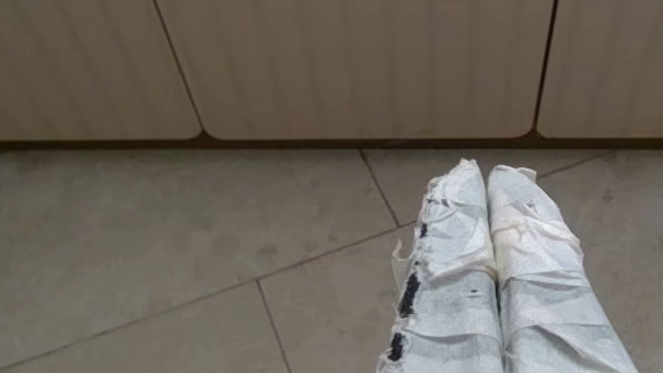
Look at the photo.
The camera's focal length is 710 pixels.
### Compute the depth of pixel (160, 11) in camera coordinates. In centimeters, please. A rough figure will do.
80 centimeters.

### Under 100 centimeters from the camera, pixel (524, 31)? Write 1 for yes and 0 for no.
1

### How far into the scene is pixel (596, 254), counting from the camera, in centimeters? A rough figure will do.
85 centimeters.

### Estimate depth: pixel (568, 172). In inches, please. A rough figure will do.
37 inches.

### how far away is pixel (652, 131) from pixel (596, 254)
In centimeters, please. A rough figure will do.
19 centimeters.

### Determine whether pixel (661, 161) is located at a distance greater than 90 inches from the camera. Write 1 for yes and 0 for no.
0

